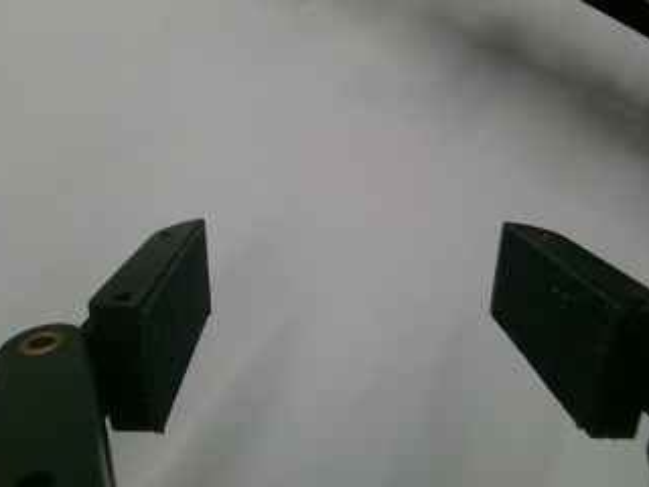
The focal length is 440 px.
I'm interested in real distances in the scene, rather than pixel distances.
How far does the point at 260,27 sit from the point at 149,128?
0.114 m

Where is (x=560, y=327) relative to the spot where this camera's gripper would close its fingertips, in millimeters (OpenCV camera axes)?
(39, 9, -28)

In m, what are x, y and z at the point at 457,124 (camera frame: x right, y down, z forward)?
(0.083, -0.075, 0.280)

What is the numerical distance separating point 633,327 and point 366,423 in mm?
116

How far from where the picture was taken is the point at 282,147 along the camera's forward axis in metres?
0.229

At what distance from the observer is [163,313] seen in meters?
0.074

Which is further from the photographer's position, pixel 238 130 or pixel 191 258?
pixel 238 130

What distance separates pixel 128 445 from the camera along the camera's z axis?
14.2cm

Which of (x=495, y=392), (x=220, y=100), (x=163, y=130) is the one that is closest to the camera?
(x=495, y=392)

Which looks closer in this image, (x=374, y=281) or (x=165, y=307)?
(x=165, y=307)

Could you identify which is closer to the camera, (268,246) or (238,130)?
(268,246)

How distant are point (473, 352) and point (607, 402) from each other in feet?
0.409

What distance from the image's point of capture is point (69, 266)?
0.167m

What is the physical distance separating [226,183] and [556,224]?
187 millimetres

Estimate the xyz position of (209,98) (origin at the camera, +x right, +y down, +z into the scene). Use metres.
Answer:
(-0.062, -0.078, 0.233)

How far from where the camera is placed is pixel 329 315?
0.615ft

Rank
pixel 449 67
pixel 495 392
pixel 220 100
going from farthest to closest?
pixel 449 67 → pixel 220 100 → pixel 495 392

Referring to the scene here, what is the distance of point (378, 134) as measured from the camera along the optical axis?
0.255 m

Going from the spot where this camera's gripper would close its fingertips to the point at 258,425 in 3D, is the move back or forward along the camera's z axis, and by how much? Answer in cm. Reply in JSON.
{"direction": "forward", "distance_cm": 4.4}

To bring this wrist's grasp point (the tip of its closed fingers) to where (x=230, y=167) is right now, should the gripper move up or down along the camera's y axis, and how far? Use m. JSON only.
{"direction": "up", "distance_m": 0.044}

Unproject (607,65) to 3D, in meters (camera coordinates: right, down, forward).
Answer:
(0.240, -0.151, 0.380)

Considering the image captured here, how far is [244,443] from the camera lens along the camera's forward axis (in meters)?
0.152

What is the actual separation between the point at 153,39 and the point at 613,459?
1.006ft

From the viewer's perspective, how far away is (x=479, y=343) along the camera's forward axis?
0.200m

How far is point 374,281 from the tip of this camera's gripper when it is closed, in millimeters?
92

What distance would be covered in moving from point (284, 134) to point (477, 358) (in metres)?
0.145

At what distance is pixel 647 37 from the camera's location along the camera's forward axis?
0.434 m
